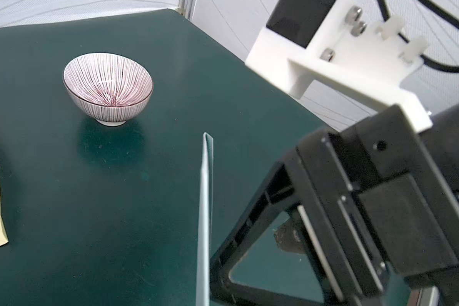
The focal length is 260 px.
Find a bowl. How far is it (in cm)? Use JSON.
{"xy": [108, 83], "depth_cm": 38.1}
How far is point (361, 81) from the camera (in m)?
0.11
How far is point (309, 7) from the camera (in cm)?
11.6
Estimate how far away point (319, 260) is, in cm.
8.8
